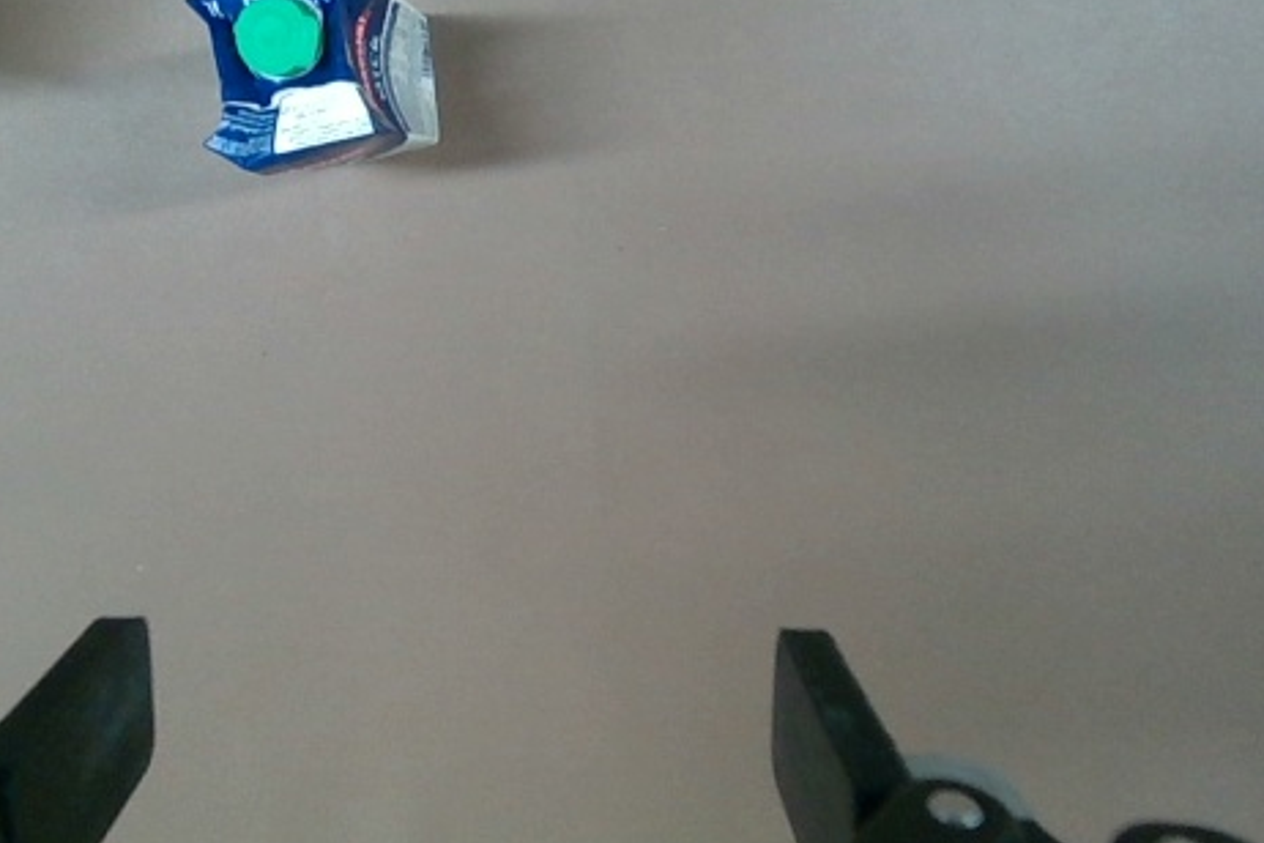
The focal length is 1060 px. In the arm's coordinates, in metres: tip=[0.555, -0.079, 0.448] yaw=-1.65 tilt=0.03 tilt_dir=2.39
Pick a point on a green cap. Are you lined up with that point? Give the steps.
Green cap: at (277, 28)
Going straight down, the gripper lands at: (527, 307)
Offset right in the picture ~ -0.087 m
Offset up in the picture ~ 0.135 m
Picture right, in the arm's axes = (cos(yaw), sin(yaw)) = (cos(-1.65), sin(-1.65)) = (-0.079, -0.997)
Picture up, in the arm's axes = (-sin(yaw), cos(yaw)) = (0.997, -0.079)
Move = offset right * picture right + offset up * picture up = -0.087 * (-0.079, -0.997) + 0.135 * (0.997, -0.079) = (0.141, 0.076) m
Goal = tip + move = (0.555, -0.079) + (0.141, 0.076) = (0.696, -0.003) m
Distance to move = sqrt(0.141**2 + 0.076**2) = 0.160 m
Lined up (within 0.02 m)? 0.160 >= 0.02, so no
